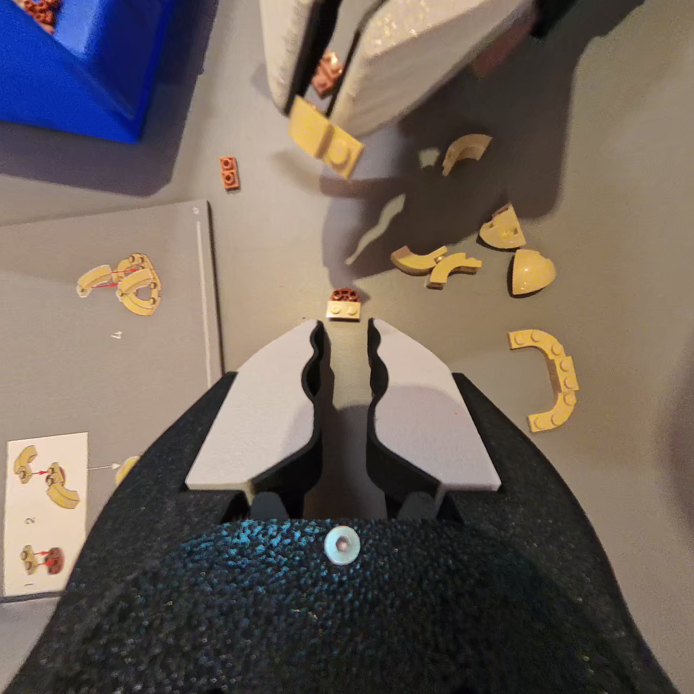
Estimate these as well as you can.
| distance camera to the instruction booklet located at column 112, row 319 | 14.8 cm |
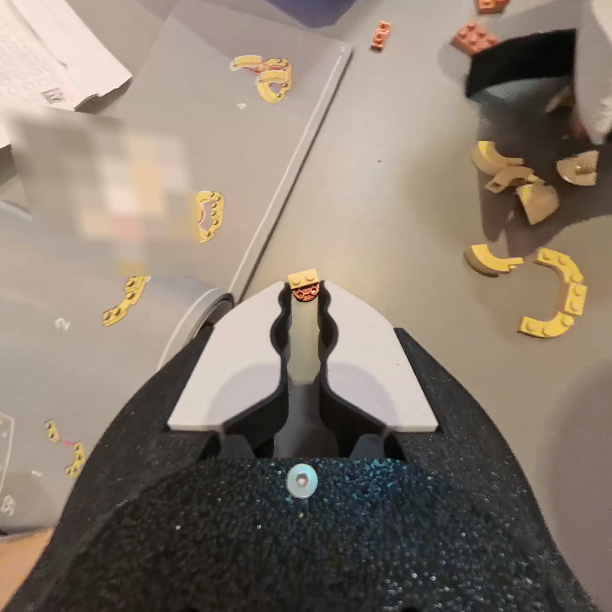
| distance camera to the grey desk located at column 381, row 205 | 15.2 cm |
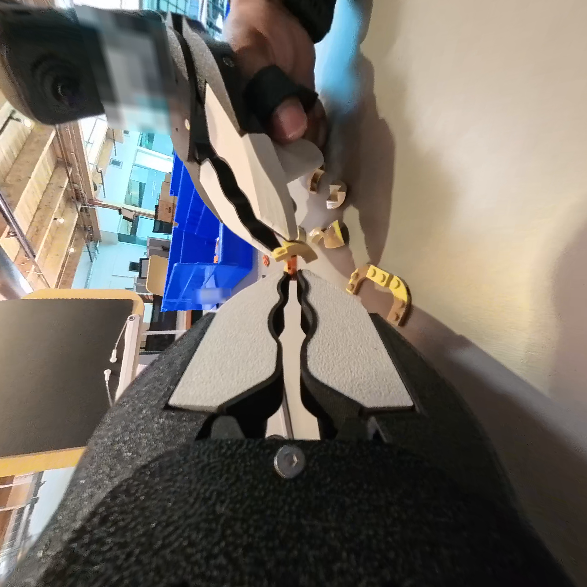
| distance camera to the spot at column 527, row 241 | 9.0 cm |
